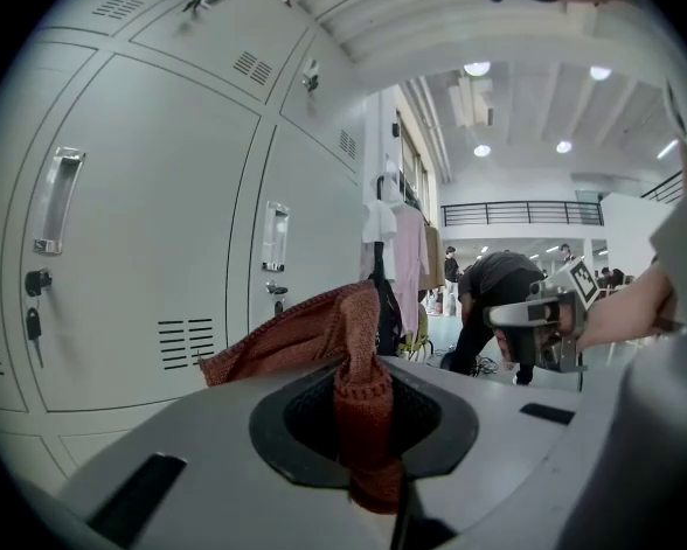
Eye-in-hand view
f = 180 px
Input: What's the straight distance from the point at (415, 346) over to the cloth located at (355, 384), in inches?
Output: Roughly 60.0 inches
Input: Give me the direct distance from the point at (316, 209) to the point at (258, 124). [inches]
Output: Roughly 7.3 inches
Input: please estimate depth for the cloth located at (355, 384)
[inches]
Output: Roughly 2.9 inches
